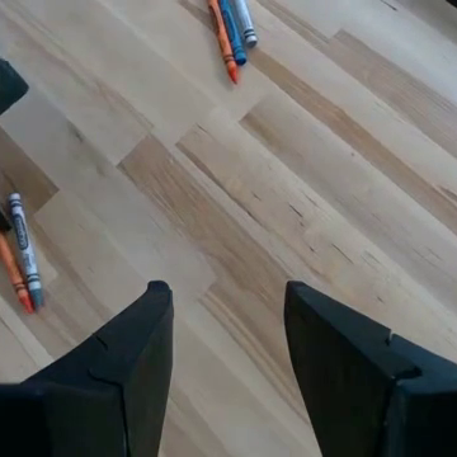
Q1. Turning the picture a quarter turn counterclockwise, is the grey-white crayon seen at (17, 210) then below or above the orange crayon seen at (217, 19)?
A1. Below

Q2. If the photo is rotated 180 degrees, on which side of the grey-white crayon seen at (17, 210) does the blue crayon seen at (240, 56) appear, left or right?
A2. Left

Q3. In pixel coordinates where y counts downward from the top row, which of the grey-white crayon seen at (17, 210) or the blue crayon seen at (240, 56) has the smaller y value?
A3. The blue crayon

